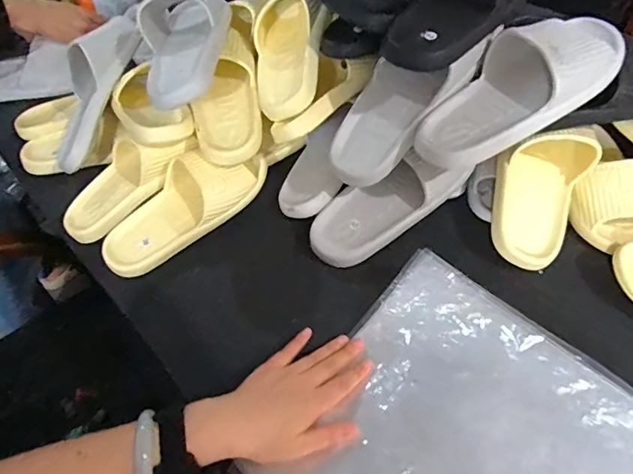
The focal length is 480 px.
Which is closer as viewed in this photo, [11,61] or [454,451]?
[454,451]

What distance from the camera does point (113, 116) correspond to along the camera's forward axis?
28.90 inches

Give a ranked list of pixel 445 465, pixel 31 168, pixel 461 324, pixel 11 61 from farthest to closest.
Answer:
pixel 11 61 > pixel 31 168 > pixel 461 324 > pixel 445 465

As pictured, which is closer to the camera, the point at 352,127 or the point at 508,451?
the point at 508,451

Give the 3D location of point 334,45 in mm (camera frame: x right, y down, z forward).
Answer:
(23, -254, 636)

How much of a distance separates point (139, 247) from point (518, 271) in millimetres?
479

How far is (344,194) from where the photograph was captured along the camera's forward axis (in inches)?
24.90

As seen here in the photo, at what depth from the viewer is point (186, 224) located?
24.69 inches

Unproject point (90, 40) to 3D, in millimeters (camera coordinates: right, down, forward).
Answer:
(-323, -280, 686)

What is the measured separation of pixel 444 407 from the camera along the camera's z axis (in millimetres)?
470

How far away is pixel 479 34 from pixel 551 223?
237 millimetres

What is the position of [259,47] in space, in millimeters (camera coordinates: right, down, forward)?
(-82, -274, 693)

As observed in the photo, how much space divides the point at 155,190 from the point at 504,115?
45.9 cm

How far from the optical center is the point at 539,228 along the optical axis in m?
0.576

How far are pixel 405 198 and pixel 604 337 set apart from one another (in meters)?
0.275

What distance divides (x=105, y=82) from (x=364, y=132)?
15.59 inches

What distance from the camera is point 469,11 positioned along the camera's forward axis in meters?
0.556

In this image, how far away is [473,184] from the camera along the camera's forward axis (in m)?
0.638

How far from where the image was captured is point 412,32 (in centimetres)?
52.8

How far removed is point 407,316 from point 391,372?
0.201ft

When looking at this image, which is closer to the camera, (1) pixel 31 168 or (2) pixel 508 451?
(2) pixel 508 451

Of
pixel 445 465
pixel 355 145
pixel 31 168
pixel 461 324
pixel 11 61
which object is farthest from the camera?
pixel 11 61

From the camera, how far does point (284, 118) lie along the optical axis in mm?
633
